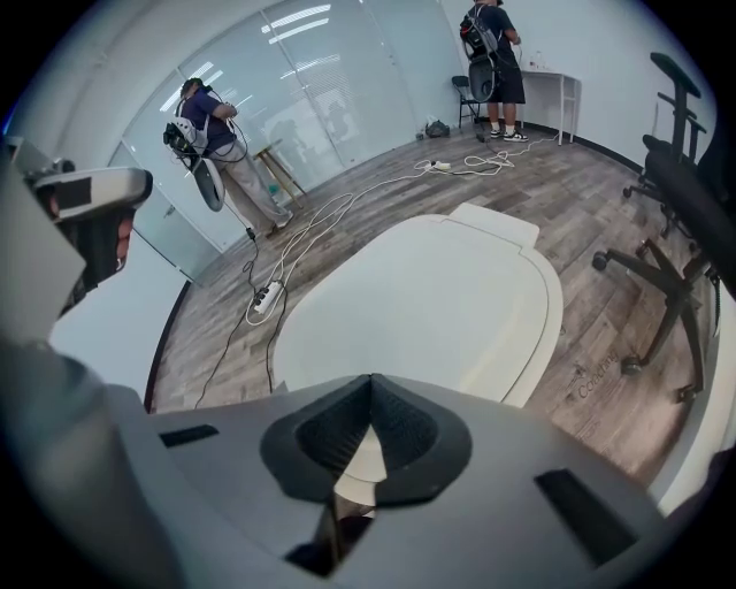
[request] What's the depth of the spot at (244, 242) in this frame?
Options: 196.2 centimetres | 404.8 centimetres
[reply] 196.2 centimetres
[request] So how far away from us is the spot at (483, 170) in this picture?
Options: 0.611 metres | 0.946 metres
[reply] 0.946 metres
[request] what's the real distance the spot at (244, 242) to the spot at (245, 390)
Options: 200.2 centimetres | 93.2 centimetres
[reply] 200.2 centimetres
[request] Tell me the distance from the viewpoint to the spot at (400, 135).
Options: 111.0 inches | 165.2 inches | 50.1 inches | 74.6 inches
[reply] 74.6 inches
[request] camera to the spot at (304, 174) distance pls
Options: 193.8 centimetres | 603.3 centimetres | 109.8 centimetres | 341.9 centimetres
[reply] 193.8 centimetres
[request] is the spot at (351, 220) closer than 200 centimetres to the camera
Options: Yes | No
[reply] Yes
